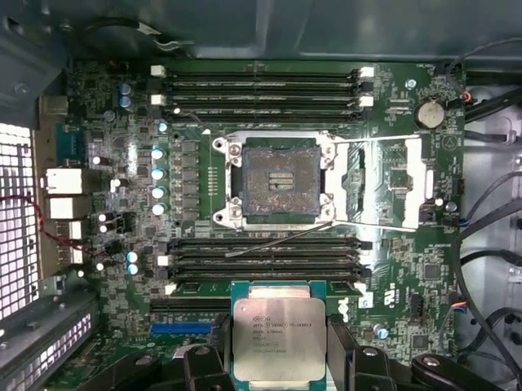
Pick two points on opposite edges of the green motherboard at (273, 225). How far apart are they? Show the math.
Real size ≈ 28.6 cm
Edge pixels: (92, 223), (457, 228)
Apparent size = sqrt((457 - 92)^2 + (228 - 223)^2) = 365 px
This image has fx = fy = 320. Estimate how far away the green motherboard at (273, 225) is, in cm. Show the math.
Depth = focal length * real size / apparent size = 320 * 28.6 / 365 = 25.1 cm
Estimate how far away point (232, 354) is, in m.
0.147
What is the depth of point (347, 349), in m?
0.112
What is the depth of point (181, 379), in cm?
10.0
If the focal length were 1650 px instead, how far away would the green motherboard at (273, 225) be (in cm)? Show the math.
Depth = focal length * real size / apparent size = 1650 * 28.6 / 365 = 129.3 cm
